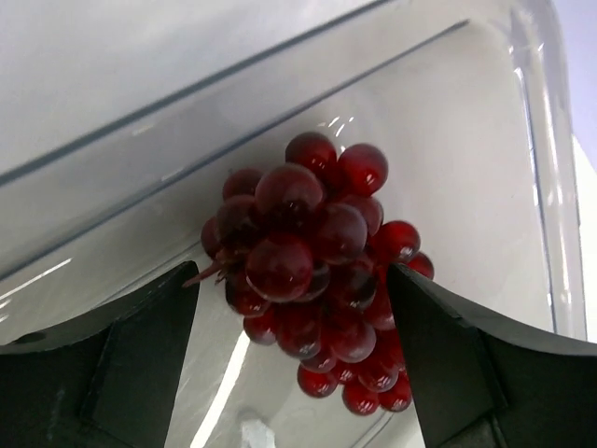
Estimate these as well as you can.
Operator: At what distance from the camera does the point at 193,427 appear, in centimetres?
Robot: 18.2
Operator: The point at 186,362 is less than 40 centimeters from camera, true? Reply YES or NO.
Robot: YES
Operator: Tell me how far into the scene the point at 358,332 sits, measured from the camera. Use centimetres.
Robot: 14.7
Operator: Camera-to-point at 270,141 range, in centimetres?
Robot: 16.9
Operator: What depth would a depth sensor at the camera report for the point at 179,17, in centimetres?
Robot: 14.2
Operator: Can you tell how far the point at 508,379 is from the camera, in centimetres?
Robot: 6.7
Operator: Distance from the point at 186,362 to the point at 179,17, in centimetres?
Robot: 15.1
